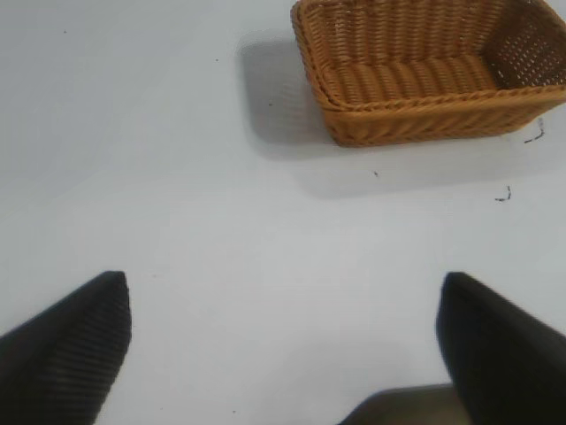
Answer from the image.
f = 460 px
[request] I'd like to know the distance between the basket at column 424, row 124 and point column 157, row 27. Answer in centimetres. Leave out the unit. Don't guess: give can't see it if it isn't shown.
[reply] 33.5
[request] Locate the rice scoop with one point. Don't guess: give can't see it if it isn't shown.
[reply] can't see it
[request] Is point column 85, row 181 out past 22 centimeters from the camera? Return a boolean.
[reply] true
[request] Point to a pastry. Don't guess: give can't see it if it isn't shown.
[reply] can't see it
